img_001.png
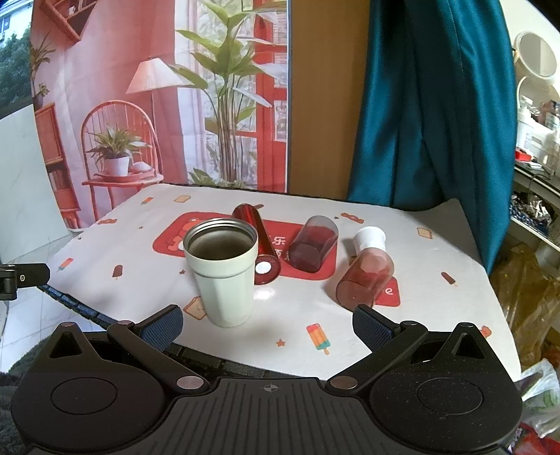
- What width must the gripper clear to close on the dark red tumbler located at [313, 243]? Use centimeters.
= 5.9
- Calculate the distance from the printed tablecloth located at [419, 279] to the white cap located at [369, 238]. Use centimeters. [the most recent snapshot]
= 12.0
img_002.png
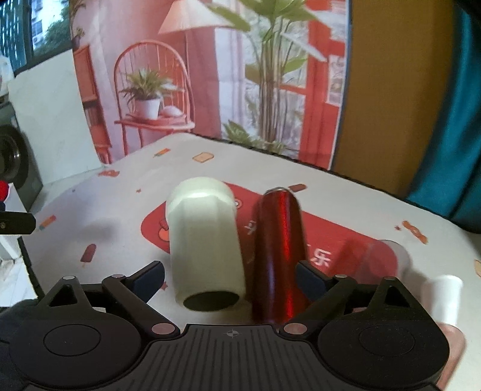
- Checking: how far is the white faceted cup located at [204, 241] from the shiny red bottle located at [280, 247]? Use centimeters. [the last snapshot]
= 7.3
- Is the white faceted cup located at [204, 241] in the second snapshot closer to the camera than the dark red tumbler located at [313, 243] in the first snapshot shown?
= yes
